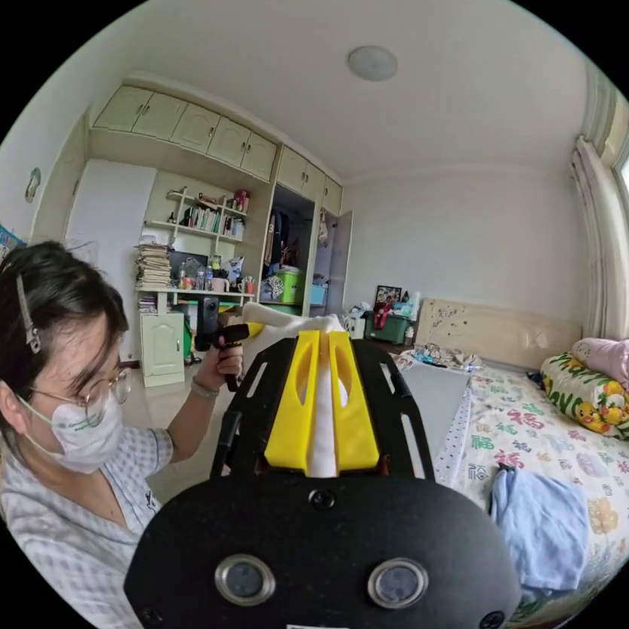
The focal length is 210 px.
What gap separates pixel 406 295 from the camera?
2432 millimetres

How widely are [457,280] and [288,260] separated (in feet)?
7.067

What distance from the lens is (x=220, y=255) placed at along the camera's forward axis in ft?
8.230

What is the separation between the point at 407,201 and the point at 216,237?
8.168ft

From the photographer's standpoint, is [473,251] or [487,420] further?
[473,251]

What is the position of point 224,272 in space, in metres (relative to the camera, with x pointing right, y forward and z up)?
(-1.045, 2.354, 0.504)

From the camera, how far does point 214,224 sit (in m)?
2.281

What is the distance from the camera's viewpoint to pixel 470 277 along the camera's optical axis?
2.019 metres

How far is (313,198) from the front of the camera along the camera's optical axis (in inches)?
107.54

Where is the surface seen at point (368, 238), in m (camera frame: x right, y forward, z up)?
(0.757, 2.879, 1.083)

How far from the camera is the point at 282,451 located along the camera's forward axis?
0.057 metres

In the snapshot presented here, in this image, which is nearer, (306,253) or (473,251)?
(473,251)

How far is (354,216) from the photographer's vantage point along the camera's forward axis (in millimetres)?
3022

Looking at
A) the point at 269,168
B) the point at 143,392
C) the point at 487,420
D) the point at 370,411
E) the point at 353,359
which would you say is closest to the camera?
the point at 370,411

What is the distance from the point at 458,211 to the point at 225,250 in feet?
9.642

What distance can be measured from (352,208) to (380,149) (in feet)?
3.284

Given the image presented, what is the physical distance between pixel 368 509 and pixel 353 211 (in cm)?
346.9

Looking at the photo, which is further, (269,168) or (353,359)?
(269,168)

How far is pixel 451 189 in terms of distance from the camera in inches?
83.83

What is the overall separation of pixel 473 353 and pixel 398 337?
88.9 cm

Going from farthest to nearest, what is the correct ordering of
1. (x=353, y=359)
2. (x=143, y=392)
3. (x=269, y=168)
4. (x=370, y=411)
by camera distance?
1. (x=269, y=168)
2. (x=143, y=392)
3. (x=353, y=359)
4. (x=370, y=411)

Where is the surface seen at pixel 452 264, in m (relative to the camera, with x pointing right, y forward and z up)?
(1.610, 2.161, 0.624)

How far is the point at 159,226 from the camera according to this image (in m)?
1.877
